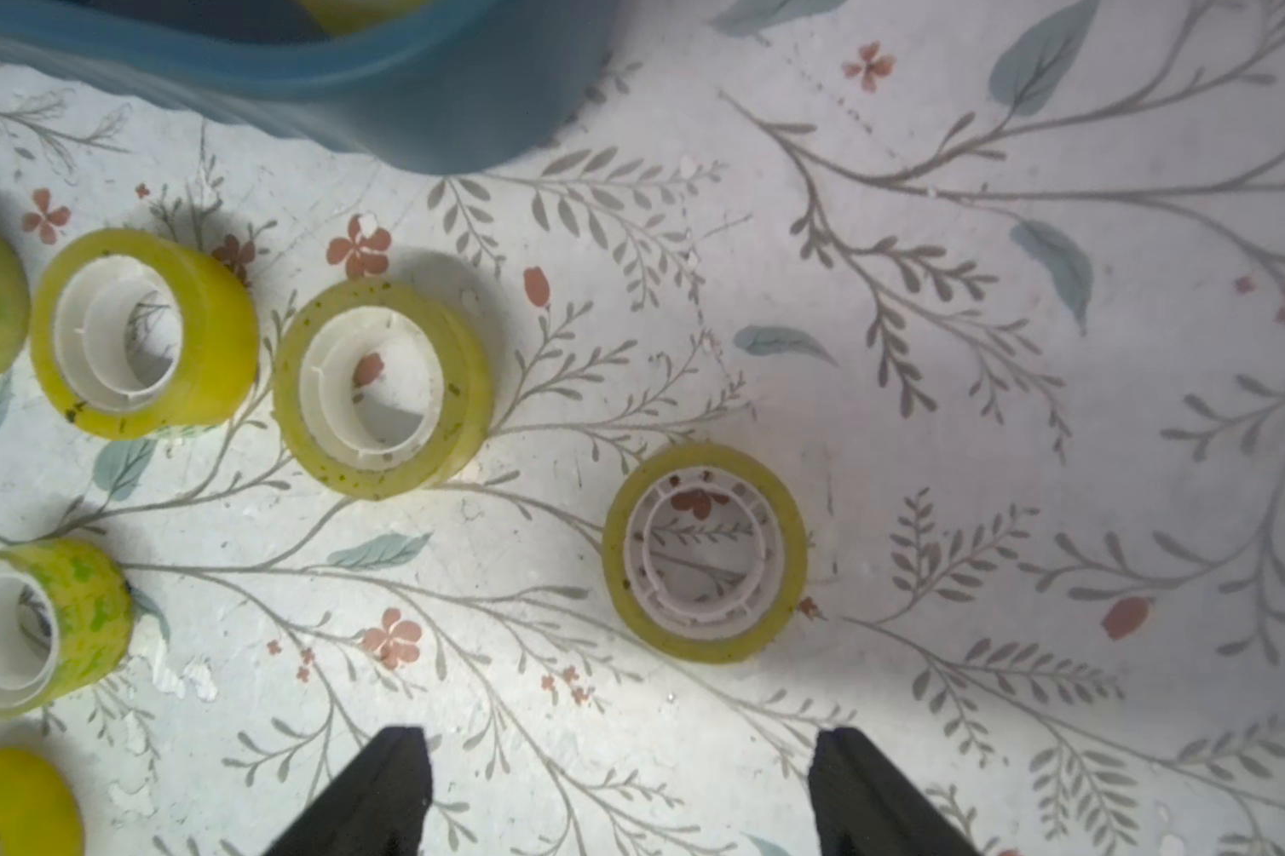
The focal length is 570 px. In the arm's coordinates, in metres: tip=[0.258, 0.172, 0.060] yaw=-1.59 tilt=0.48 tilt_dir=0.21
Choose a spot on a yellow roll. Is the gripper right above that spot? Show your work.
Yellow roll: at (144, 314)
Where the gripper would land: (643, 653)
Error right in the image ~ -0.139 m
Error up in the image ~ 0.081 m
Image right, in the arm's axes = (cos(yaw), sin(yaw)) = (cos(-1.59), sin(-1.59)) = (-0.019, -1.000)
Image up, in the arm's axes = (-sin(yaw), cos(yaw)) = (1.000, -0.019)
Move = error right * image right + error up * image up = -0.139 * (-0.019, -1.000) + 0.081 * (1.000, -0.019) = (0.084, 0.137) m
Goal = tip + move = (0.258, 0.172) + (0.084, 0.137) = (0.342, 0.309) m
Length of the move = sqrt(0.084**2 + 0.137**2) = 0.161 m
Lined up (within 0.02 m)? 0.161 >= 0.02, so no
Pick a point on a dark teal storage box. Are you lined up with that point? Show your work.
Dark teal storage box: at (440, 91)
Where the gripper would land: (643, 653)
Error right in the image ~ -0.030 m
Error up in the image ~ 0.102 m
Image right, in the arm's axes = (cos(yaw), sin(yaw)) = (cos(-1.59), sin(-1.59)) = (-0.019, -1.000)
Image up, in the arm's axes = (-sin(yaw), cos(yaw)) = (1.000, -0.019)
Move = error right * image right + error up * image up = -0.030 * (-0.019, -1.000) + 0.102 * (1.000, -0.019) = (0.103, 0.028) m
Goal = tip + move = (0.258, 0.172) + (0.103, 0.028) = (0.361, 0.200) m
Length of the move = sqrt(0.103**2 + 0.028**2) = 0.107 m
Lined up (within 0.02 m)? 0.107 >= 0.02, so no
